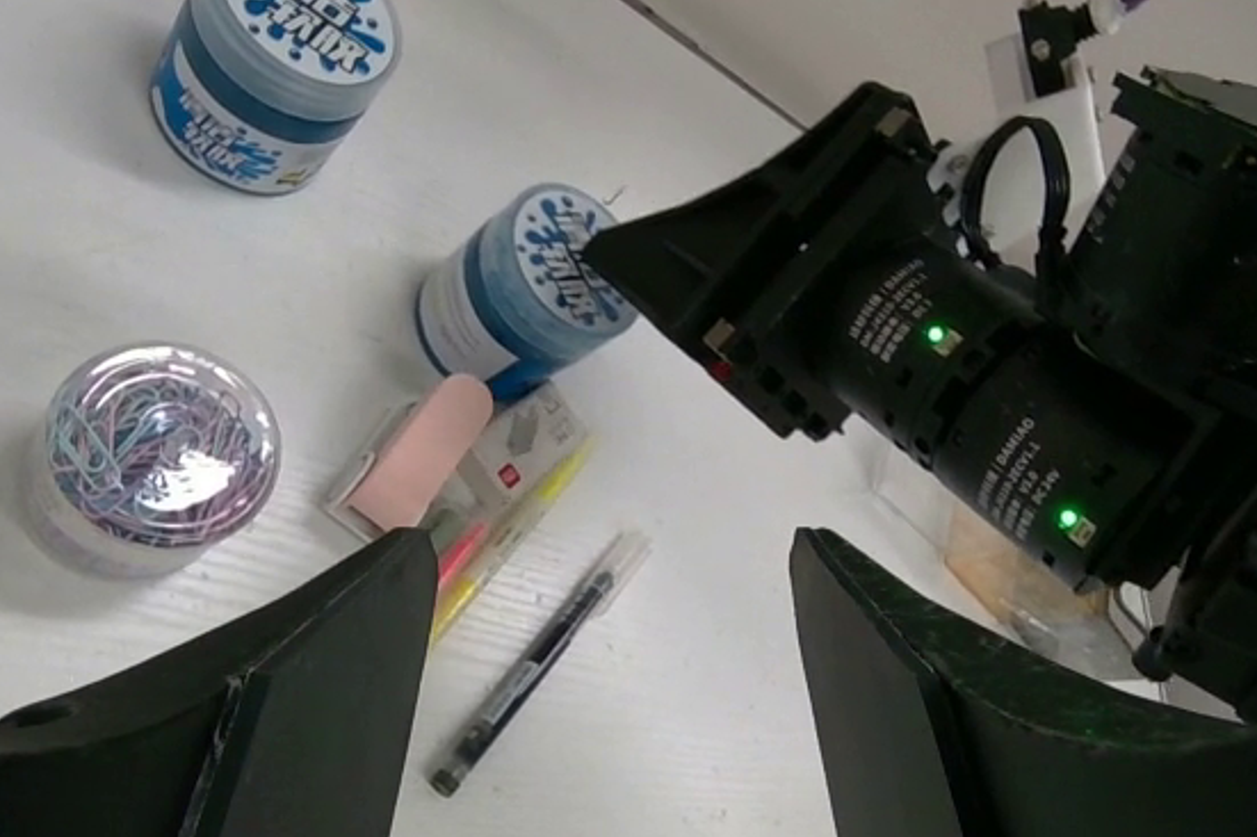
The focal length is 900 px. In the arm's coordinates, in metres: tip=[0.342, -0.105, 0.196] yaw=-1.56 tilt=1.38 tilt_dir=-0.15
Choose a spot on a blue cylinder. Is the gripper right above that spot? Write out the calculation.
Blue cylinder: at (514, 309)
Where the gripper would land: (247, 695)
Error right in the picture: about 0.051 m
Error up in the picture: about 0.133 m
Picture right, in the arm's axes = (cos(yaw), sin(yaw)) = (cos(-1.56), sin(-1.56)) = (0.011, -1.000)
Picture up, in the arm's axes = (-sin(yaw), cos(yaw)) = (1.000, 0.011)
Move = error right * picture right + error up * picture up = 0.051 * (0.011, -1.000) + 0.133 * (1.000, 0.011) = (0.134, -0.050) m
Target = tip + move = (0.342, -0.105) + (0.134, -0.050) = (0.476, -0.155) m
Length of the move = sqrt(0.134^2 + (-0.050)^2) = 0.143 m
Lined up (within 0.02 m)? 0.143 >= 0.02, so no
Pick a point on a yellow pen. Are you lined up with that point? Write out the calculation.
Yellow pen: at (514, 527)
Where the gripper would land: (247, 695)
Error right in the picture: about 0.093 m
Error up in the picture: about 0.075 m
Picture right, in the arm's axes = (cos(yaw), sin(yaw)) = (cos(-1.56), sin(-1.56)) = (0.011, -1.000)
Picture up, in the arm's axes = (-sin(yaw), cos(yaw)) = (1.000, 0.011)
Move = error right * picture right + error up * picture up = 0.093 * (0.011, -1.000) + 0.075 * (1.000, 0.011) = (0.076, -0.092) m
Target = tip + move = (0.342, -0.105) + (0.076, -0.092) = (0.418, -0.197) m
Length of the move = sqrt(0.076^2 + (-0.092)^2) = 0.119 m
Lined up (within 0.02 m)? 0.119 >= 0.02, so no
